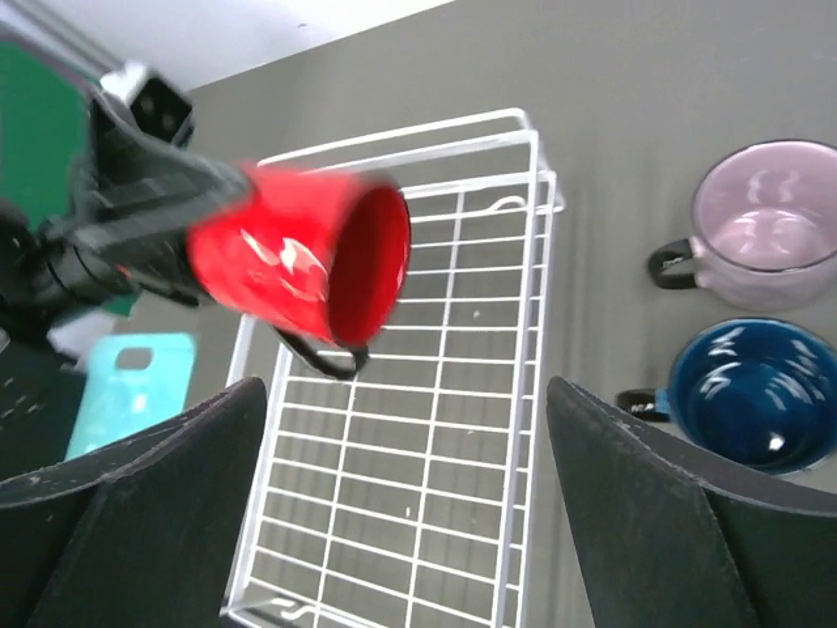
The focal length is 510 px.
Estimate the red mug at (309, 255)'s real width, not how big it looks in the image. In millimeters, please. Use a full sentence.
The width across the red mug at (309, 255) works out to 95 millimeters.
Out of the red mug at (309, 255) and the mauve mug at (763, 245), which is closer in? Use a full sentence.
Weighing the red mug at (309, 255) against the mauve mug at (763, 245) for camera distance, the nearer is the red mug.
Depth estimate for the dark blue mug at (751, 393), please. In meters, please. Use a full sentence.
The dark blue mug at (751, 393) has a depth from the camera of 0.347 meters.
